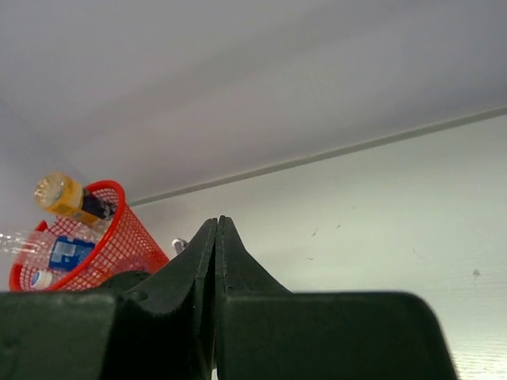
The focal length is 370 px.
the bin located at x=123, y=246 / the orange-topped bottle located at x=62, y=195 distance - 12.9 cm
